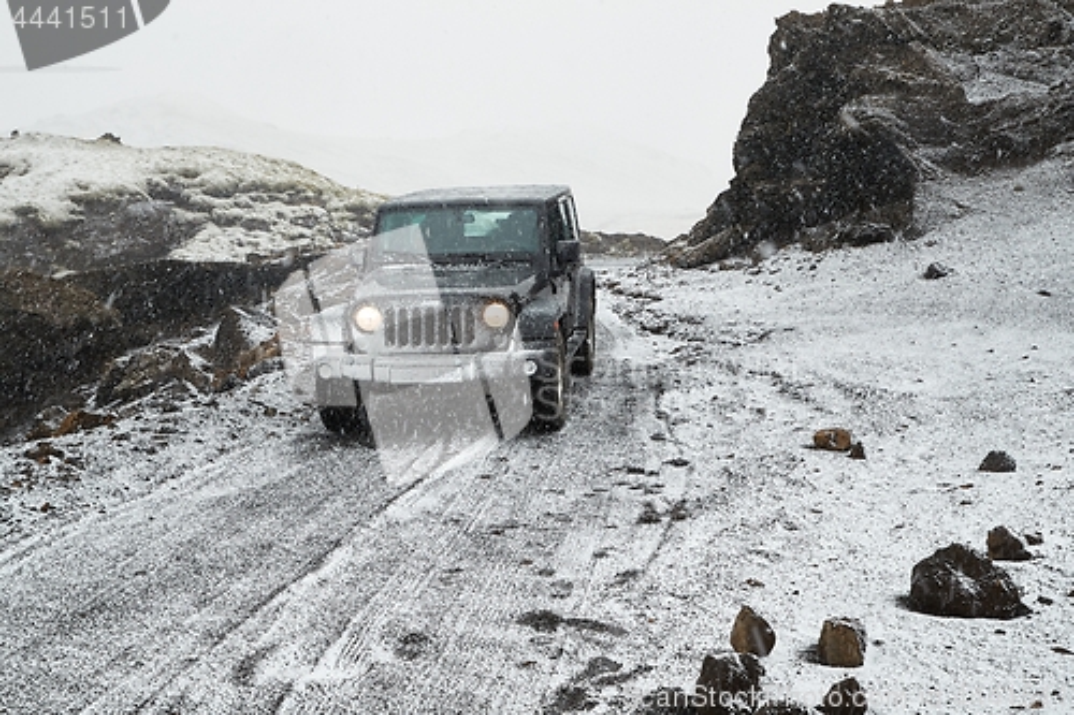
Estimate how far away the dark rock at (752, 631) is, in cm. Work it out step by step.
Opposite edges: (748, 605), (748, 654)
True size ≈ 18.8 cm
Apparent size = 654 - 605 = 49 px
Focal length ≈ 870 px
Distance from the camera = focal length * true size / apparent size = 870 * 18.8 / 49 = 333.8 cm
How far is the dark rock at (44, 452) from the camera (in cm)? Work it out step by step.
Opposite edges: (24, 454), (64, 453)
True size ≈ 31.6 cm
Apparent size = sqrt((64 - 24)^2 + (454 - 453)^2) = 40 px
Distance from the camera = focal length * true size / apparent size = 870 * 31.6 / 40 = 687.3 cm
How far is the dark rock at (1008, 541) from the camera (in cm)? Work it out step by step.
Opposite edges: (986, 553), (1031, 553)
True size ≈ 21.6 cm
Apparent size = 1031 - 986 = 45 px
Distance from the camera = focal length * true size / apparent size = 870 * 21.6 / 45 = 417.6 cm
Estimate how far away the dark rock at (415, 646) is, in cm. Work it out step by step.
Opposite edges: (394, 646), (430, 646)
True size ≈ 14.4 cm
Apparent size = 430 - 394 = 36 px
Distance from the camera = focal length * true size / apparent size = 870 * 14.4 / 36 = 348.0 cm
